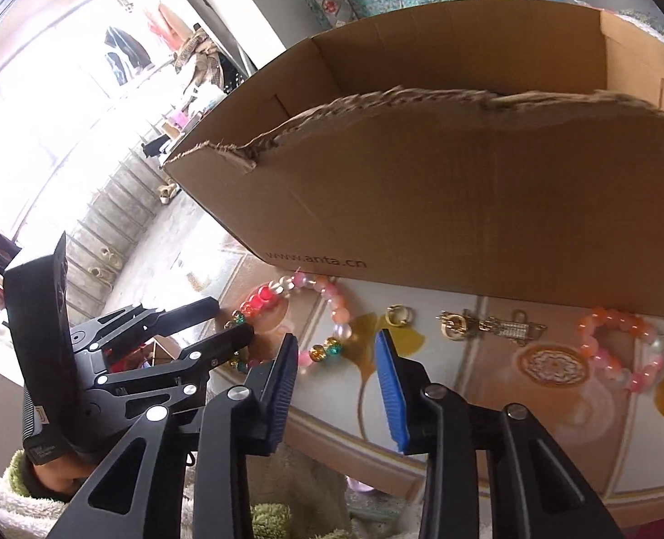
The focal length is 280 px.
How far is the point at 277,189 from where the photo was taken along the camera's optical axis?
0.112 metres

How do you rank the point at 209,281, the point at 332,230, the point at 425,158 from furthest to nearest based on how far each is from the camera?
the point at 209,281
the point at 332,230
the point at 425,158

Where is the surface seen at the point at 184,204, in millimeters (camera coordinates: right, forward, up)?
(-1069, 1790, 472)

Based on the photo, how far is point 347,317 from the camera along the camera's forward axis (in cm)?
15.7

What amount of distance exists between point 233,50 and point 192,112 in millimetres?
504

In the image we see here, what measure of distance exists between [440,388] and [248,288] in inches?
6.65

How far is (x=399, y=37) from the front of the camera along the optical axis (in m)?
0.204

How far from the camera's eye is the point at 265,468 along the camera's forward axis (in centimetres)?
17.1

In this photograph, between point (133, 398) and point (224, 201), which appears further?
point (224, 201)

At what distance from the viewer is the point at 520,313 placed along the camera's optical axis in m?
0.115

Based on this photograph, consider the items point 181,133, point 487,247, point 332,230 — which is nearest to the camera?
point 487,247

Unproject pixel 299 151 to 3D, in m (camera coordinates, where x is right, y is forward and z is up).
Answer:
(-0.011, 0.086, 0.039)

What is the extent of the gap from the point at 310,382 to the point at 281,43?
1.796 m

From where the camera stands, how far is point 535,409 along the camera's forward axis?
0.088 meters

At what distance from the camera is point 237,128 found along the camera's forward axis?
0.172 meters

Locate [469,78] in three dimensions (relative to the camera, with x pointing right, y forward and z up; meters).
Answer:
(0.142, 0.214, 0.199)

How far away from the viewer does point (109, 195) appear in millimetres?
1725

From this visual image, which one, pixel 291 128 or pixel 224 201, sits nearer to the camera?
pixel 291 128

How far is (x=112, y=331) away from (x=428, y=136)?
8.48 inches

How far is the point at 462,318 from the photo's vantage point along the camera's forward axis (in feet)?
0.415

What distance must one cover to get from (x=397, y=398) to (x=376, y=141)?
7.5 centimetres

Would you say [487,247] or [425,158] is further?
[487,247]

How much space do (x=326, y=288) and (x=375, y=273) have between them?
0.115 ft
